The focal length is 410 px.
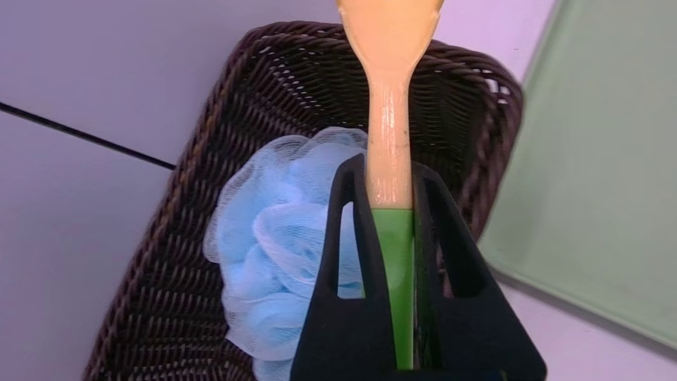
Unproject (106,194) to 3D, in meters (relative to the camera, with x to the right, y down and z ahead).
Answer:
(-0.141, 0.002, 0.256)

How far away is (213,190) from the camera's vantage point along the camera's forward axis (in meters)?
0.296

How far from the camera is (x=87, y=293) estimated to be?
0.268 meters

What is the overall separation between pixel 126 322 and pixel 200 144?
127 mm

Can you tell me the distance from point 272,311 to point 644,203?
21.6 cm

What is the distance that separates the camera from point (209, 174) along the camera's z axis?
29.1cm

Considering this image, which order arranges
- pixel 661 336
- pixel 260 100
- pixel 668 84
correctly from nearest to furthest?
pixel 661 336 → pixel 668 84 → pixel 260 100

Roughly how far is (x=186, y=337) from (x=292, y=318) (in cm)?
14.7

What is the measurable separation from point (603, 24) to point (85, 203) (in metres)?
0.348

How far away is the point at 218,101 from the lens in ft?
0.925

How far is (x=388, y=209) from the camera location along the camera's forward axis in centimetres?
11.7

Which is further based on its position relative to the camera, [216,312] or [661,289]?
[216,312]

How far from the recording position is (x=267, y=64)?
0.953 ft

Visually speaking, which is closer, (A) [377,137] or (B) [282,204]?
(A) [377,137]

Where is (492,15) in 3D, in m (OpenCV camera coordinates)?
(0.120, -0.136, 0.312)

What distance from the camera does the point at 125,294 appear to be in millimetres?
277

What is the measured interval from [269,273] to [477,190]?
0.352 feet

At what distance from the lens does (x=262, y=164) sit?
233mm

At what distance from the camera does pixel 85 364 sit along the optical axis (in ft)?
0.933

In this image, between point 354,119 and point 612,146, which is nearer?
point 612,146

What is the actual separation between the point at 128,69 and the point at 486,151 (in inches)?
8.07

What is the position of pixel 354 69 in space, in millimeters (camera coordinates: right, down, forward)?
(11, -76, 259)

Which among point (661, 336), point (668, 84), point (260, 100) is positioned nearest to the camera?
point (661, 336)
